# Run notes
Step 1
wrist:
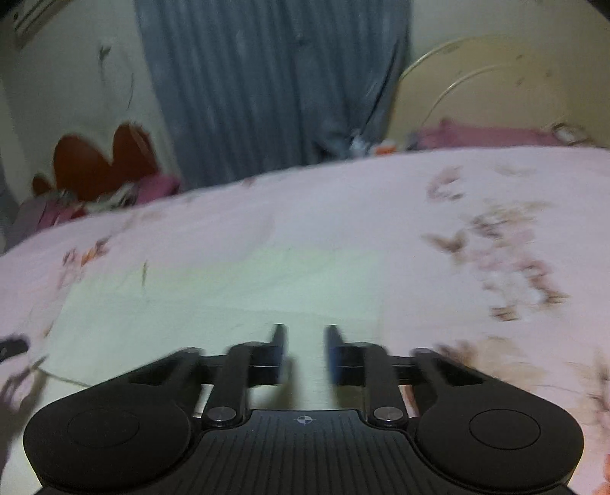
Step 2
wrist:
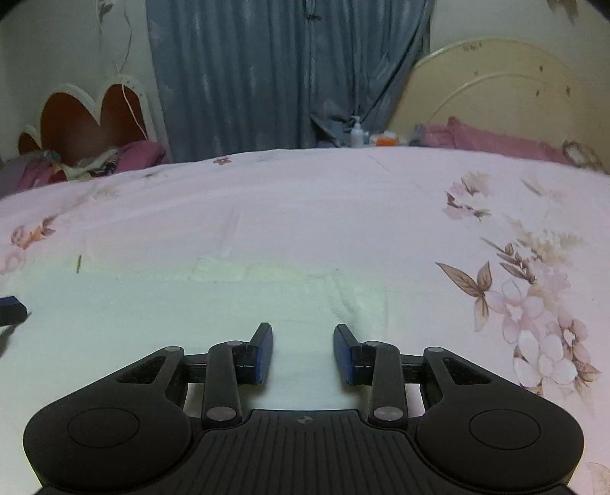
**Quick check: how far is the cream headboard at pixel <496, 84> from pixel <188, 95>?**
They're about 62.7 inches apart.

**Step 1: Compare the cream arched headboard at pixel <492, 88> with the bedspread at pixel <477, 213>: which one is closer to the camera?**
Should be the bedspread.

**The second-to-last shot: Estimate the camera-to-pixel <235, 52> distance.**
43.0 inches or so.

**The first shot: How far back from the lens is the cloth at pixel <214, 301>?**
I'd estimate 10.3 inches.

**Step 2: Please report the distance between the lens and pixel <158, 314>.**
Approximately 7.0 inches.

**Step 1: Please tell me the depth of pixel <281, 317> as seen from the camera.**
Maybe 9.3 inches.

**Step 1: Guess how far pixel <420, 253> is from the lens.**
About 10.5 inches from the camera.

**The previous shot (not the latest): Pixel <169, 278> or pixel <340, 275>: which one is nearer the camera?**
Looks like pixel <340, 275>.

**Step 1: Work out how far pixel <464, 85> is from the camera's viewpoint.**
44.4 inches.

